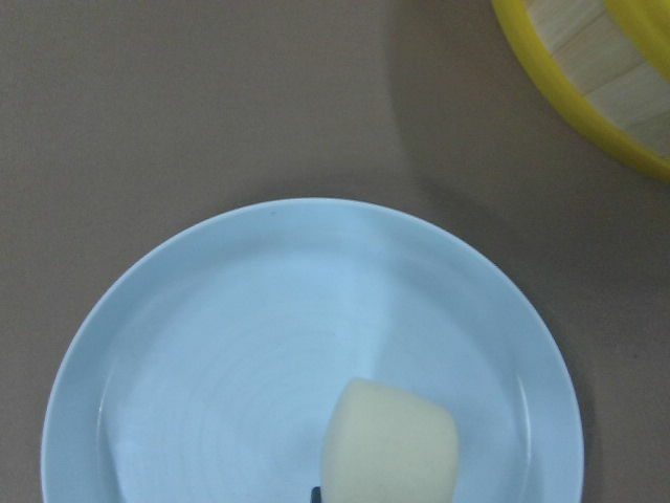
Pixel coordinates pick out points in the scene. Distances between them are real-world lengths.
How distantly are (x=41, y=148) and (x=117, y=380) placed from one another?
0.299ft

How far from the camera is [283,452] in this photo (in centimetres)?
18.3

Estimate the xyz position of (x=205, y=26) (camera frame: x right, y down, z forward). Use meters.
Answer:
(-0.048, -0.085, 0.182)

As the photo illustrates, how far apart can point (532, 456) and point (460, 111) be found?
0.13 m

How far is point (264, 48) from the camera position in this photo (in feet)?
0.60

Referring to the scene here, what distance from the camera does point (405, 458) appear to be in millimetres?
132

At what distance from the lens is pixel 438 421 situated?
14.1 centimetres

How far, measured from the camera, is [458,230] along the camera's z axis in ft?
0.61

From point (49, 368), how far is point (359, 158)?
14.1 cm

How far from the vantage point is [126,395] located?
0.589ft

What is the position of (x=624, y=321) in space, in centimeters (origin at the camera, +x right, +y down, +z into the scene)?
(11.1, 2.6, 18.7)

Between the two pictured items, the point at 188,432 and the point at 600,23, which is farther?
the point at 188,432

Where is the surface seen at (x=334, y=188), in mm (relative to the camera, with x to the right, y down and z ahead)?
(0, -25, 184)

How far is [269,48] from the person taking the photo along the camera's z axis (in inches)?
7.19

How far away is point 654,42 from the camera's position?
0.13m

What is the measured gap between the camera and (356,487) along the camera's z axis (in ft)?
0.42

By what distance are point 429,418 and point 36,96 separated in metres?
0.18

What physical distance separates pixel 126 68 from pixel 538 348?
0.18m

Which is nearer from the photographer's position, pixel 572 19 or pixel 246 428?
pixel 572 19

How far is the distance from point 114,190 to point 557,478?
7.54 inches
